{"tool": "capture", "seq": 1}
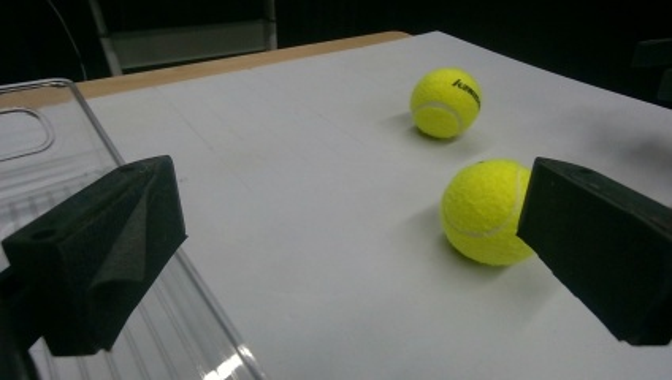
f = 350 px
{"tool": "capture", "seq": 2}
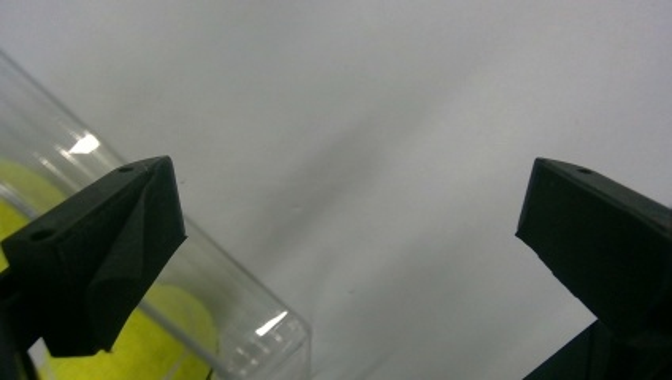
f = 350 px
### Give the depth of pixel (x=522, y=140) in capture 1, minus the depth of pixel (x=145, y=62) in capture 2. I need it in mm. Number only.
196

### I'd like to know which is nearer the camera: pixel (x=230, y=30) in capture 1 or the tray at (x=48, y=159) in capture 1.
tray at (x=48, y=159) in capture 1

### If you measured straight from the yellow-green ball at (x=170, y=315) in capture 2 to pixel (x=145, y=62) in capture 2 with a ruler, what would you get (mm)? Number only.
130

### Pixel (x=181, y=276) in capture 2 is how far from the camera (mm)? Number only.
186

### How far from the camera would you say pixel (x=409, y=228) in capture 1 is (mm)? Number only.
249

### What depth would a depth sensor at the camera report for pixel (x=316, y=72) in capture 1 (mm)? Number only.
464

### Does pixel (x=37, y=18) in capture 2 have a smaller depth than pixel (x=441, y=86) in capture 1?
yes

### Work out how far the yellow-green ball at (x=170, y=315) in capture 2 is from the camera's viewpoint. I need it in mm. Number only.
182

